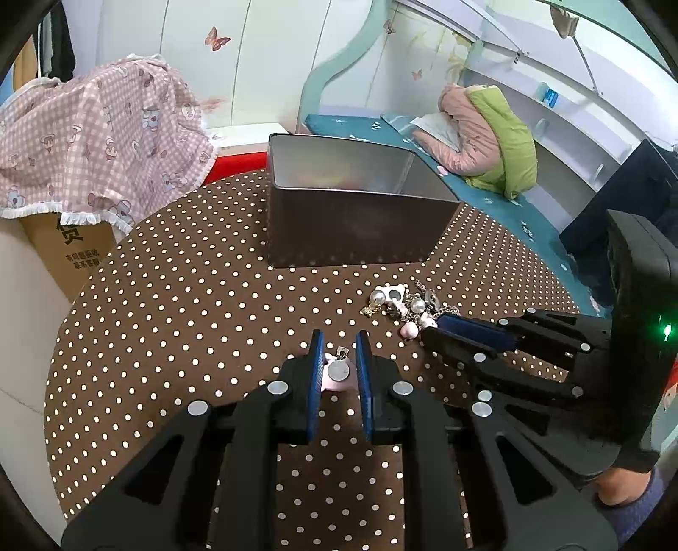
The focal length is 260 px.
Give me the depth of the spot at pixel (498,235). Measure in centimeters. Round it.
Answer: ~30 centimeters
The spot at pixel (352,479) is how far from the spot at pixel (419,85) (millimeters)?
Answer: ~1937 millimeters
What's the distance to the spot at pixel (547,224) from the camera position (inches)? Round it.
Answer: ~46 inches
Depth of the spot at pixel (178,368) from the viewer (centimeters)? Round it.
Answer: ~12 centimeters
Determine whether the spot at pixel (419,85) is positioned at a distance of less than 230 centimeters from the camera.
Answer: Yep
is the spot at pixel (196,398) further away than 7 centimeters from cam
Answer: Yep
